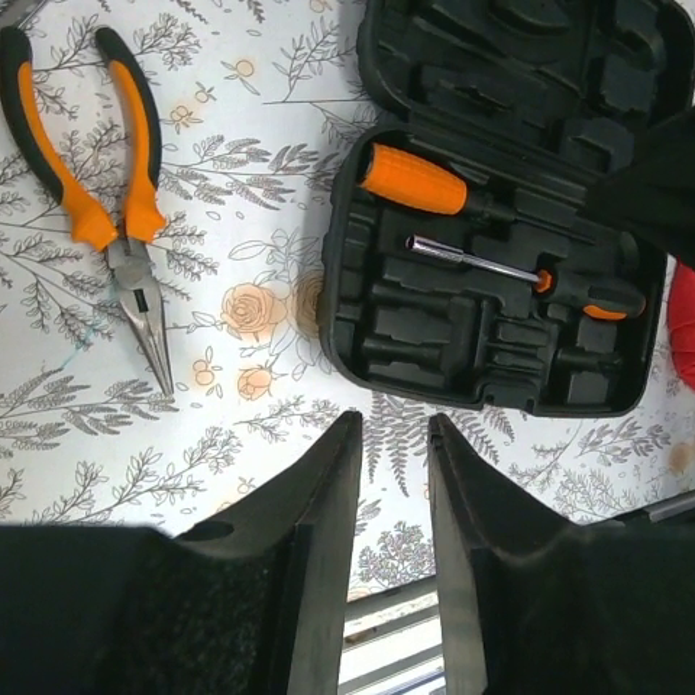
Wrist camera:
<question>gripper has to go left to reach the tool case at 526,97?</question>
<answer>No</answer>
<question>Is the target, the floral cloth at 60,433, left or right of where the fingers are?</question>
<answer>left</answer>
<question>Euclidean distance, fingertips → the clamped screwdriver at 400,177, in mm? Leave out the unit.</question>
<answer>182</answer>
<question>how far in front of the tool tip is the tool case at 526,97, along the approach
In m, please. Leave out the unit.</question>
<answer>0.275</answer>
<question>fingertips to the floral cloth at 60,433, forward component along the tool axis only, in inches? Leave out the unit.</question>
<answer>2.2</answer>
